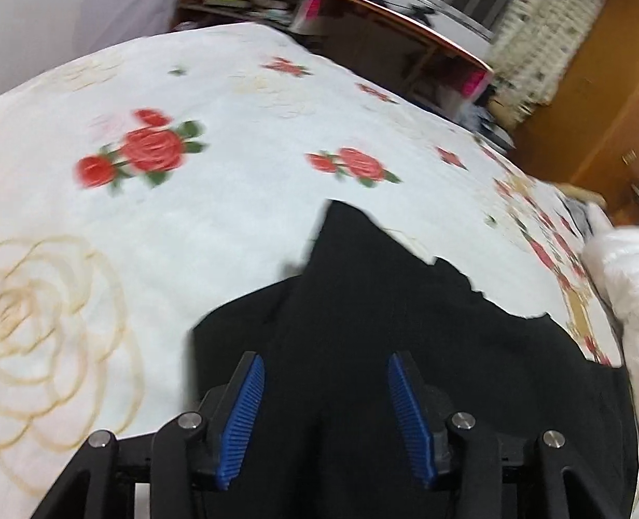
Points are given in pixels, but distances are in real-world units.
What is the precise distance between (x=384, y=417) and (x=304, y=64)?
0.985 metres

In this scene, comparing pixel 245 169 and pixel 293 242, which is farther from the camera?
pixel 245 169

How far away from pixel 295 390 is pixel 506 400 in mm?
161

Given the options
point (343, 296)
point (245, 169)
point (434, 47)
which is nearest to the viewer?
point (343, 296)

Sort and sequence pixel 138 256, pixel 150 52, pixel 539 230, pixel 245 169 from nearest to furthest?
pixel 138 256, pixel 245 169, pixel 150 52, pixel 539 230

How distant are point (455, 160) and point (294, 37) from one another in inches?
43.97

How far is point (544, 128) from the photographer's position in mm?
1406

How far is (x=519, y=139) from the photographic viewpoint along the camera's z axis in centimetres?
162.3

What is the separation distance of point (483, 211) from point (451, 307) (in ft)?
1.618

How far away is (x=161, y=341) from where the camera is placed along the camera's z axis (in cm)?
20.8

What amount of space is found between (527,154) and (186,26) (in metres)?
2.076

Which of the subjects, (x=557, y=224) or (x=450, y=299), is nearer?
(x=450, y=299)

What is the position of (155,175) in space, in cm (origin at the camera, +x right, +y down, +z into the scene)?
(-17.5, -9.2, 30.2)

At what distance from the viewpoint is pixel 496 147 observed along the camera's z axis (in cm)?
148.9

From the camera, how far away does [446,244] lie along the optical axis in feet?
1.522

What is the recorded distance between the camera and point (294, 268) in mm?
306

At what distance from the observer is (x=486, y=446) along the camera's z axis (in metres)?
0.058

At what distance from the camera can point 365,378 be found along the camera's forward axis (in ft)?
0.566

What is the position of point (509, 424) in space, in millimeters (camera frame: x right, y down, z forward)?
(136, 117, 177)

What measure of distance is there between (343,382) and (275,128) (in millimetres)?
429

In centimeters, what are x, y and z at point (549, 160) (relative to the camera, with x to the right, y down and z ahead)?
(122.2, -54.6, 132.2)

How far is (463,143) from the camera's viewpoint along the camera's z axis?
998 millimetres

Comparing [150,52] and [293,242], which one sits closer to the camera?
[293,242]
